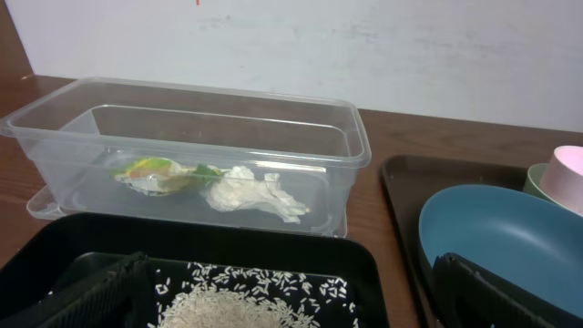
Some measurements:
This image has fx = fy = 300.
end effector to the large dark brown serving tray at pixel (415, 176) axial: 11.2 inches
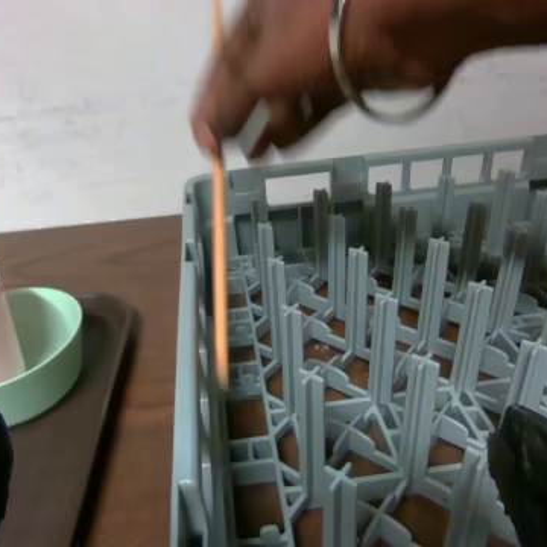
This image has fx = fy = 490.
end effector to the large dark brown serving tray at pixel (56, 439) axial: 7.0 inches
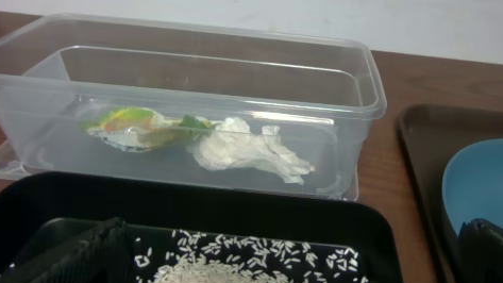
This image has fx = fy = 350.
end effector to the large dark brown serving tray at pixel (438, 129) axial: 11.2 inches
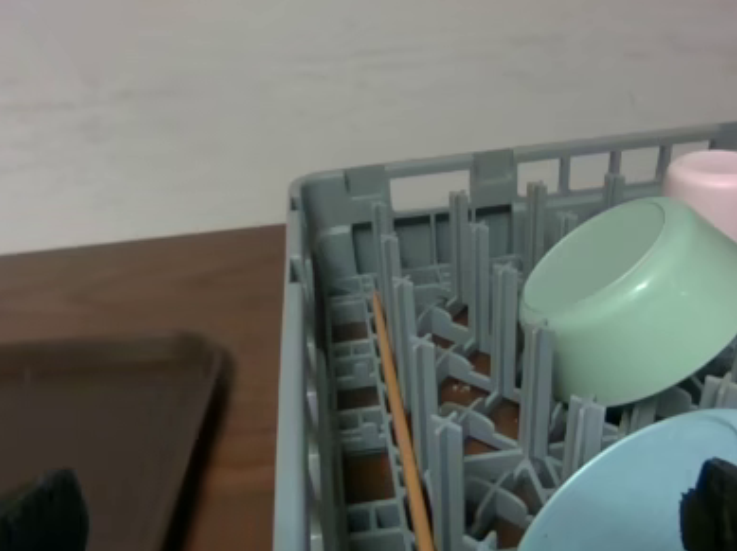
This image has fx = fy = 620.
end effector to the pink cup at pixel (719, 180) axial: 10.9 inches
